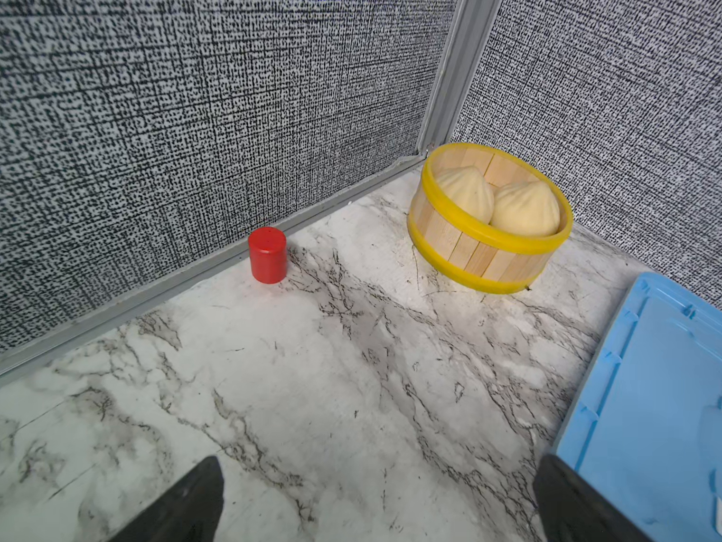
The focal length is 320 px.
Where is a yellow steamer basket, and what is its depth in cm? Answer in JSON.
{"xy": [492, 260], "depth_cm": 30.0}
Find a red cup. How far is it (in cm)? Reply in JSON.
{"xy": [267, 242], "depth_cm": 25.5}
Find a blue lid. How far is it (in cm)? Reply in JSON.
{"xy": [688, 434], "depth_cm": 26.7}
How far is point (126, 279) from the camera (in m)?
0.289
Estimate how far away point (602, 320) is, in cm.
33.8
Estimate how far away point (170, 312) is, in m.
0.240
